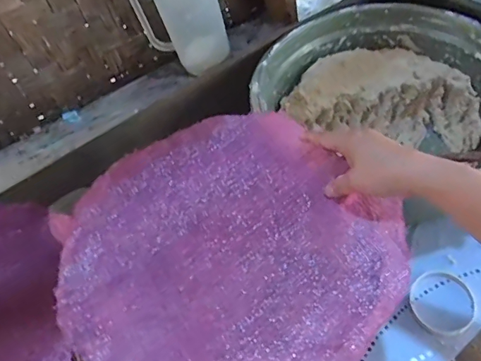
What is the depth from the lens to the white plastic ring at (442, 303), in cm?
60.0
